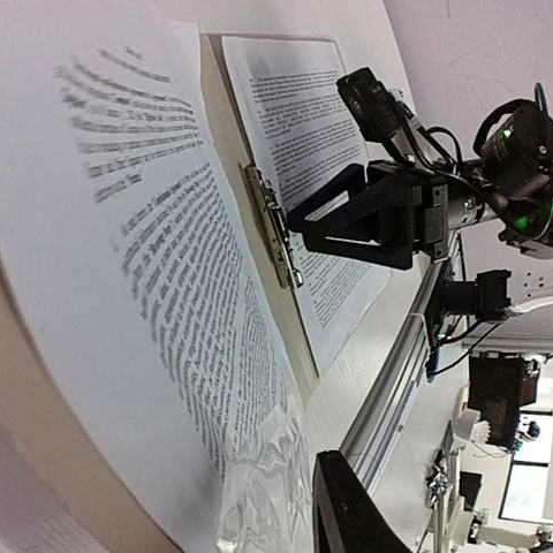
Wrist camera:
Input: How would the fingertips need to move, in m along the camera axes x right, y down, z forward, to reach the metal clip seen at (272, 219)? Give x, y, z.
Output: (0.006, -0.092, 0.205)
